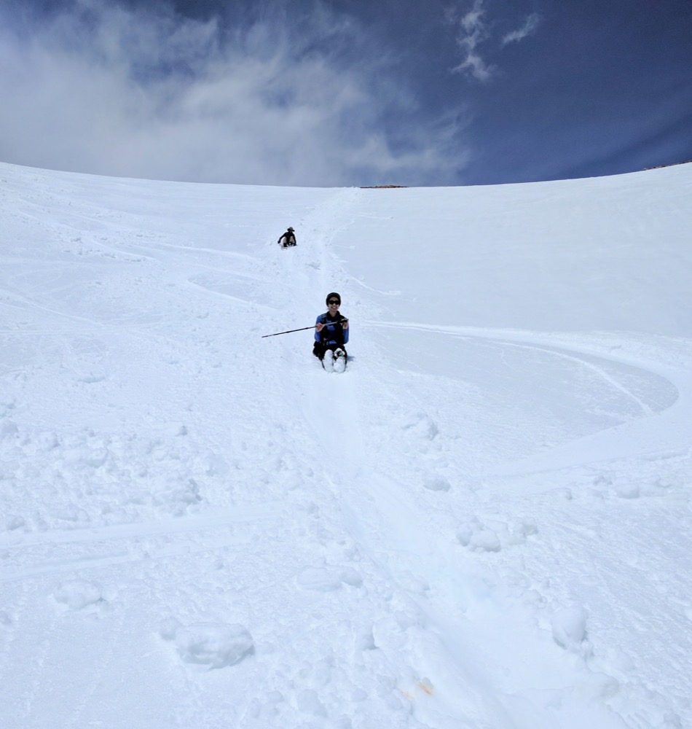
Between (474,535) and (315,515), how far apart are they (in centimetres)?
109

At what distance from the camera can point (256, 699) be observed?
1.88m

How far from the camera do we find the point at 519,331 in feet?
24.8

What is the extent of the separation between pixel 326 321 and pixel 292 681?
4.94 metres

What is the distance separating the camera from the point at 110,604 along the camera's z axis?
7.63 ft

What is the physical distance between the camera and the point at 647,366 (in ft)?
19.8

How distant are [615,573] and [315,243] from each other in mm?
13204

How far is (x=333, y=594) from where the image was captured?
2.43 m

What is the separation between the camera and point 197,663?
2.05m

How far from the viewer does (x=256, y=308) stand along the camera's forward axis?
866cm

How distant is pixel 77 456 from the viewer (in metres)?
3.44

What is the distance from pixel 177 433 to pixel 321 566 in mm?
2039

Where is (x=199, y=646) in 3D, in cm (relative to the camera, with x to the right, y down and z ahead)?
(-71, 136, 206)

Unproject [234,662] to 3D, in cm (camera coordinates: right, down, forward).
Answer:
(-54, 143, 205)

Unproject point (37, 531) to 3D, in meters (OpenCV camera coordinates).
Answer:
(-1.99, 1.08, 2.76)

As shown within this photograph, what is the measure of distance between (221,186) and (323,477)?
27.4 metres

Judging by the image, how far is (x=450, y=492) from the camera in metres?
3.37
